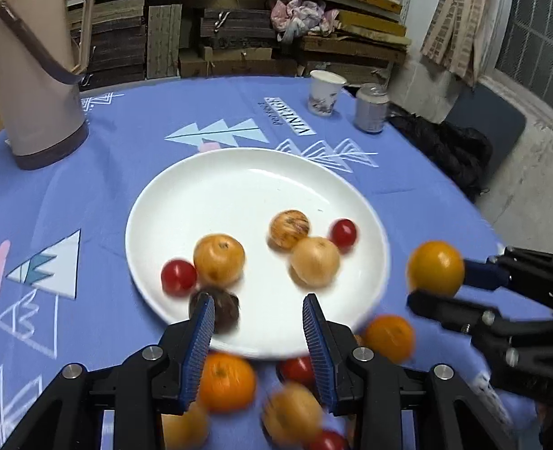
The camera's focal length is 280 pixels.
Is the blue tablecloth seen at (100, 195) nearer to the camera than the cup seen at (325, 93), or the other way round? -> the blue tablecloth
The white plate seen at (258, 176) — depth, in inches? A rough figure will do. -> 14 inches
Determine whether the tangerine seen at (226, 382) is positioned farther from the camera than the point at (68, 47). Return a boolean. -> false
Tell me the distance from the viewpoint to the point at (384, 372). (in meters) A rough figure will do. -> 0.07 meters
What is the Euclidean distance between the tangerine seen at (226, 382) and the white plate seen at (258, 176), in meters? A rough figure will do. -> 0.25 meters
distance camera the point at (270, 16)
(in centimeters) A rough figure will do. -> 110 centimeters
